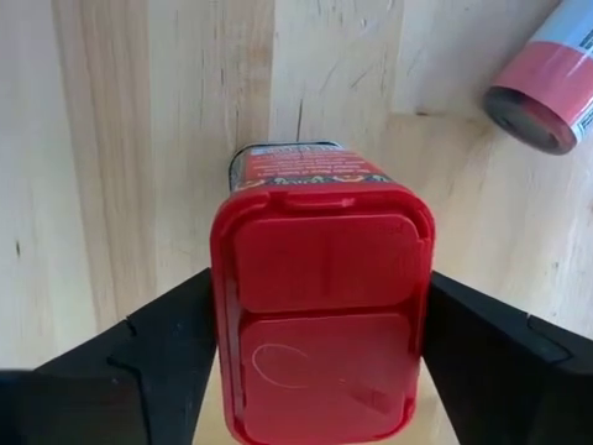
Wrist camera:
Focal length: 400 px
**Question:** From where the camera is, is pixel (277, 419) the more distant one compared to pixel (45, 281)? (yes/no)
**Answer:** No

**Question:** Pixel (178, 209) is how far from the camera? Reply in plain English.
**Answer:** The distance from the camera to pixel (178, 209) is 157 millimeters.

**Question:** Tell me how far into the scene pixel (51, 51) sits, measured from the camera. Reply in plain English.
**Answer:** Along the camera's viewing axis, pixel (51, 51) is 134 millimeters out.

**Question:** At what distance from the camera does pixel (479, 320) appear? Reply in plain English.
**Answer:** In camera coordinates, pixel (479, 320) has a depth of 75 millimeters.

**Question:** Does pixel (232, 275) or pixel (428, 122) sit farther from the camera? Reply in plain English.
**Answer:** Between pixel (232, 275) and pixel (428, 122), the greater distance from the camera belongs to pixel (428, 122).

